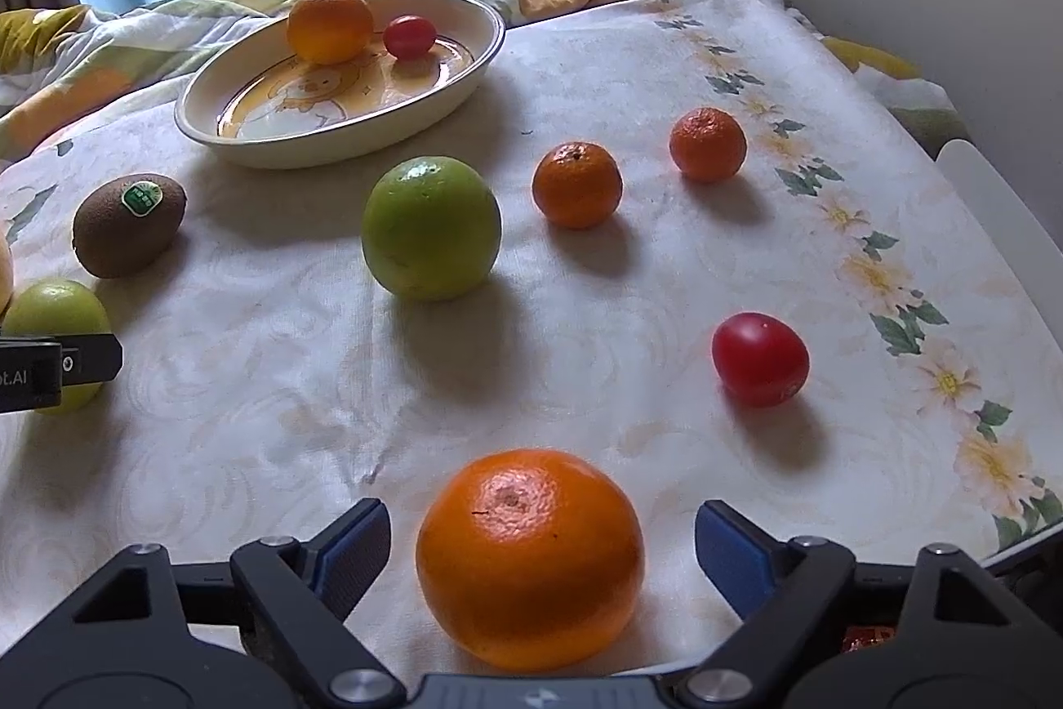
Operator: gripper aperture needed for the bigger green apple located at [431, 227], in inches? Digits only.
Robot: 2.0
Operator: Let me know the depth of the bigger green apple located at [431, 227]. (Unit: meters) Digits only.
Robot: 0.201
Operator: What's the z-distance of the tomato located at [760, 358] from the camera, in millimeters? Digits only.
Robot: 187
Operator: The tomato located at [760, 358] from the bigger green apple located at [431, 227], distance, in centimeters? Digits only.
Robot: 11.7
